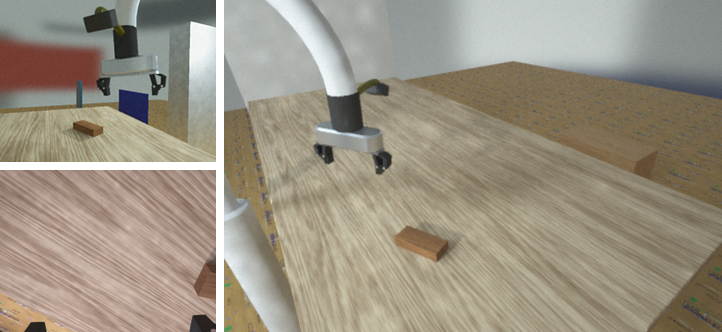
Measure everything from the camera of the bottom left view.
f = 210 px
**Question:** Which is the more distant of pixel (146, 297) and pixel (127, 233)?
**Answer:** Pixel (146, 297) is deeper.

**Question:** Pick the farther one: pixel (135, 289) or pixel (195, 183).
**Answer:** It's pixel (135, 289).

**Question:** Give me the range from the camera to pixel (182, 247).
**Answer:** Roughly 265 mm.

**Question:** Check whether the distance from the camera to pixel (163, 258) exceeds 600 mm. (Y/N)
**Answer:** N.

